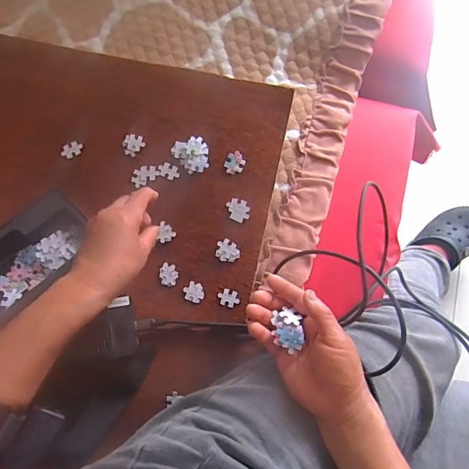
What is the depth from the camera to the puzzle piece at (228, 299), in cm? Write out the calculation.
Edges: (218, 298), (239, 298)
Physical size parallel to the image plane ≈ 2.7 cm
Size in pixels = 239 − 218 = 21 px
Focal length ≈ 390 px
Depth = focal length × physical size ÷ size in pixels = 390 × 2.7 ÷ 21 = 50.1 cm
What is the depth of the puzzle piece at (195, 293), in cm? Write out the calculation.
Edges: (193, 281), (193, 303)
Physical size parallel to the image plane ≈ 2.9 cm
Size in pixels = 303 − 281 = 22 px
Depth = focal length × physical size ÷ size in pixels = 390 × 2.9 ÷ 22 = 51.4 cm
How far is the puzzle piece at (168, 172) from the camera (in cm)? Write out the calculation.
Edges: (158, 166), (179, 176)
Physical size parallel to the image plane ≈ 3.2 cm
Size in pixels = √((179 − 158)² + (176 − 166)²) = 23 px
Depth = focal length × physical size ÷ size in pixels = 390 × 3.2 ÷ 23 = 54.3 cm
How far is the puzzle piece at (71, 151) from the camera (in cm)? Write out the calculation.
Edges: (61, 150), (82, 150)
Physical size parallel to the image plane ≈ 2.9 cm
Size in pixels = 82 − 61 = 21 px
Depth = focal length × physical size ÷ size in pixels = 390 × 2.9 ÷ 21 = 53.9 cm
